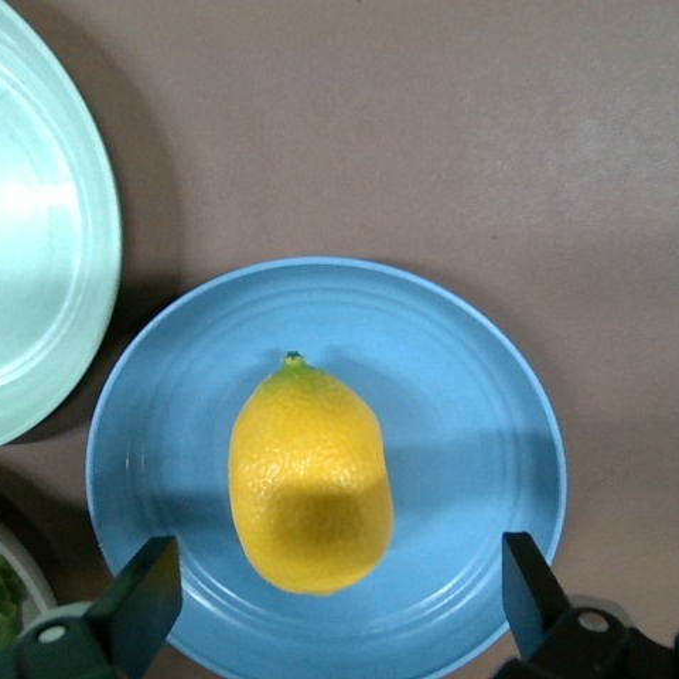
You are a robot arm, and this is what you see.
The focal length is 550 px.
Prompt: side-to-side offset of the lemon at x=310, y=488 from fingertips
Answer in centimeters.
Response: 1.2 cm left

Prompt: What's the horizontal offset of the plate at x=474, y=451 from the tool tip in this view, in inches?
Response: 2.1 in right

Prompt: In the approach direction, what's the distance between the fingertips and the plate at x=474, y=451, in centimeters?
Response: 7.3 cm

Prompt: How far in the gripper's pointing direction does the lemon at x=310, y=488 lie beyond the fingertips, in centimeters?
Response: 2.1 cm

